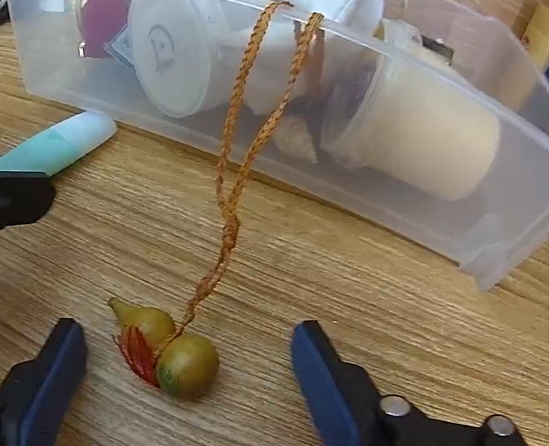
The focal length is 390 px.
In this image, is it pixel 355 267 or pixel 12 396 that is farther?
pixel 355 267

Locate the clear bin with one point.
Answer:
(527, 216)

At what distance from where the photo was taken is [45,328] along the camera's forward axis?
112 millimetres

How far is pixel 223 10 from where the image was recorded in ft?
0.369

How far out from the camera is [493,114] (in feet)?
0.355

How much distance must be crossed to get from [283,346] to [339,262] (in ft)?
0.144

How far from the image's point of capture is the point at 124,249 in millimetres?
138

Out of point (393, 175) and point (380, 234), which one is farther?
point (380, 234)

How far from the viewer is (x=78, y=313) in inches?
4.65

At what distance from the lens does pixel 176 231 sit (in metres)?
0.149

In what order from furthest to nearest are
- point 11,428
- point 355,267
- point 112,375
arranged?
point 355,267
point 112,375
point 11,428

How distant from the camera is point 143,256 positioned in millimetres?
138

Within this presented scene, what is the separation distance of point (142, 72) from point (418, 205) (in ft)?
0.397

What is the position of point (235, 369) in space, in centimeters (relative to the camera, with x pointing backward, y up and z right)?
(-11.9, -4.7, -1.1)

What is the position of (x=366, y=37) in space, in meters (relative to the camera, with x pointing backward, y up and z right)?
(-0.108, 0.056, 0.031)

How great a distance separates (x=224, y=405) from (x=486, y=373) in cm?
10.7

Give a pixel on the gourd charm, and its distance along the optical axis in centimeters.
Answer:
(176, 356), 10.1 centimeters

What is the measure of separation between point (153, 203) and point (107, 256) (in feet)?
0.104

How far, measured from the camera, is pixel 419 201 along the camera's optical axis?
14.7 cm
